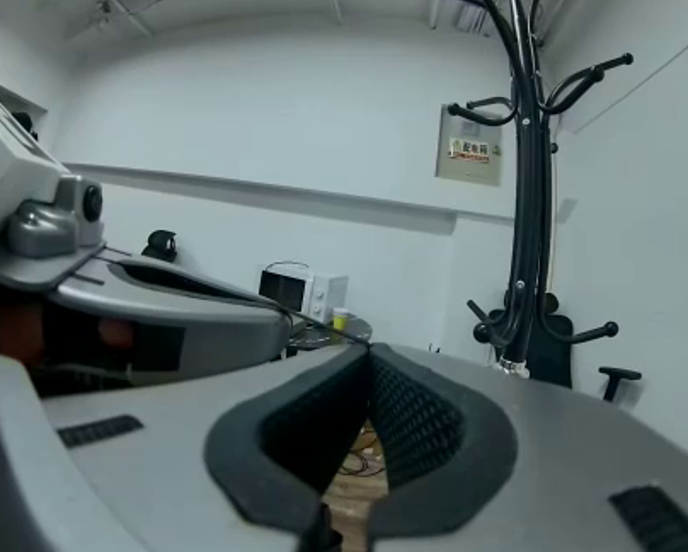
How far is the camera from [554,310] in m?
1.270

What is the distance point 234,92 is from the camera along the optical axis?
1.641 m

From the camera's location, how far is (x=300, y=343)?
3.419 feet

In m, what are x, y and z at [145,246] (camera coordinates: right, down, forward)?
(-1.646, -0.176, 1.885)

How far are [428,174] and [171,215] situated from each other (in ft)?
6.432

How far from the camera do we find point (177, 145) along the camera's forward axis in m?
1.739

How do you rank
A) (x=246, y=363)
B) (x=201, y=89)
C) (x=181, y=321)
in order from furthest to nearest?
(x=201, y=89), (x=246, y=363), (x=181, y=321)

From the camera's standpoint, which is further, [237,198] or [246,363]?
[237,198]

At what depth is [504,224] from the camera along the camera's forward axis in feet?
4.744

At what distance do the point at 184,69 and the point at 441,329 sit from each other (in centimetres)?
305.0

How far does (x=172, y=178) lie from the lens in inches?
71.62

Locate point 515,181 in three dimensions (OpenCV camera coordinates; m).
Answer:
(1.125, -0.585, 1.385)

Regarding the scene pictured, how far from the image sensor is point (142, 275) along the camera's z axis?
118mm

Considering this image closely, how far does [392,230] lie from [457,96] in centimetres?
108.1

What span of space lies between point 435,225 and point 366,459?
1432 mm

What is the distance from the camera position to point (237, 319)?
0.106 m

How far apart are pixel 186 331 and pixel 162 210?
231.5 cm

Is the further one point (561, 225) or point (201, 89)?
point (201, 89)

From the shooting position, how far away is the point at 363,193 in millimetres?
1541

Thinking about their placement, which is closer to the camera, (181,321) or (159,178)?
(181,321)

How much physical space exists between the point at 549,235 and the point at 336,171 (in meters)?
1.450

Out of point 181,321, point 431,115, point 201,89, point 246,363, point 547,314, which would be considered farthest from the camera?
point 201,89

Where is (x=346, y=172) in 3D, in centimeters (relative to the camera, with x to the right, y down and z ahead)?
(0.8, -65.3, 154.8)
